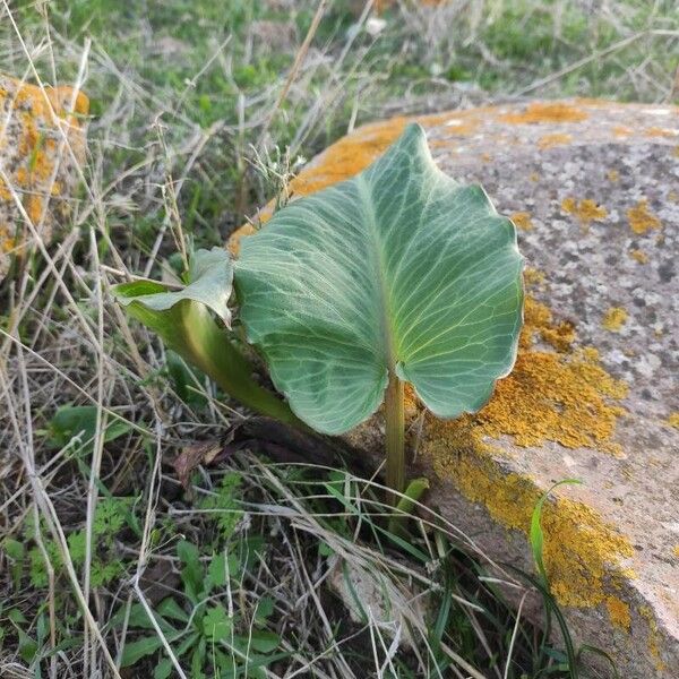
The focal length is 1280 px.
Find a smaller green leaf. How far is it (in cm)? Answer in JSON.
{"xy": [202, 327], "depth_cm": 56.7}
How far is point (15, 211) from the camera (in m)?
0.69
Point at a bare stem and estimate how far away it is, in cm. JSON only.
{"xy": [395, 437], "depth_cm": 55.7}
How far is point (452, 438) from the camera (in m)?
0.56
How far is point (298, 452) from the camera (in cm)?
60.2
